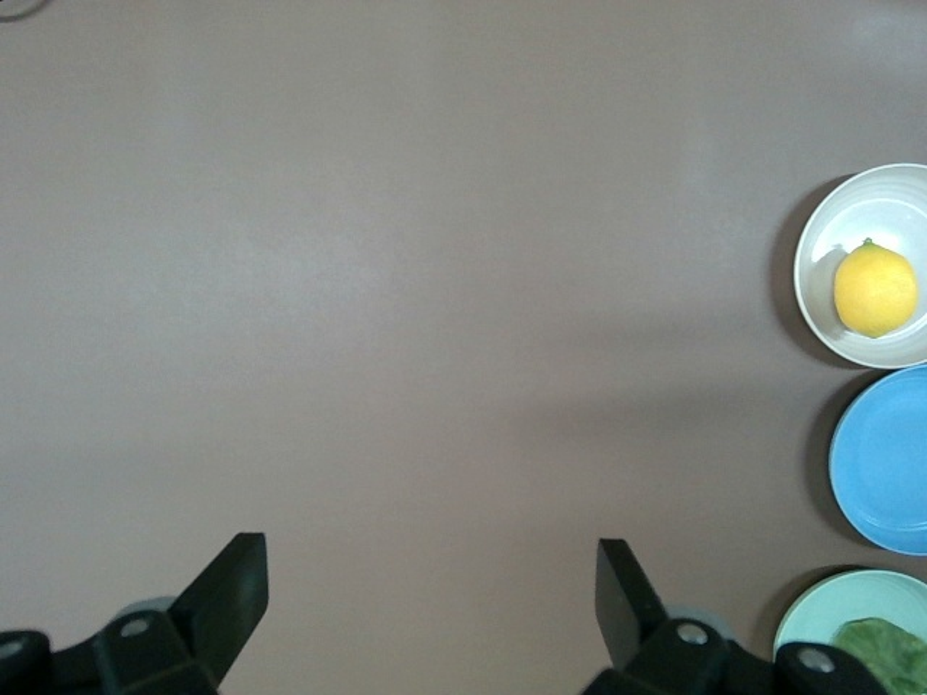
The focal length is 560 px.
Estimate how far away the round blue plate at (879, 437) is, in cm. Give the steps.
True size ≈ 16.8 cm
Edge pixels: (878, 381), (878, 543)
Size in pixels = 543 − 381 = 162 px
Depth = focal length × true size / size in pixels = 560 × 16.8 / 162 = 58.1 cm
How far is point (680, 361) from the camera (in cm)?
57.5
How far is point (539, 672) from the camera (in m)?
0.606
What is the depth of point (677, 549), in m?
0.594
